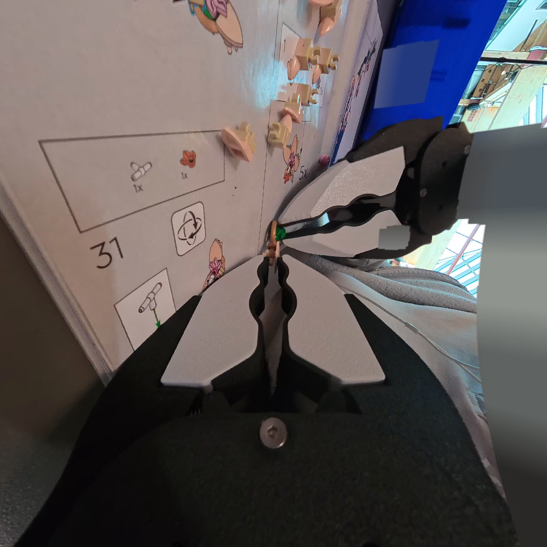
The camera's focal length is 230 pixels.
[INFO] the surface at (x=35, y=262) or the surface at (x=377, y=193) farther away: The surface at (x=377, y=193).
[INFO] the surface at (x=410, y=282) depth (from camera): 0.284m.
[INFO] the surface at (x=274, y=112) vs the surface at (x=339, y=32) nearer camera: The surface at (x=274, y=112).
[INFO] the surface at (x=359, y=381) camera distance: 0.063m.
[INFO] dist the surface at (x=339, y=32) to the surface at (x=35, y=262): 0.197m.
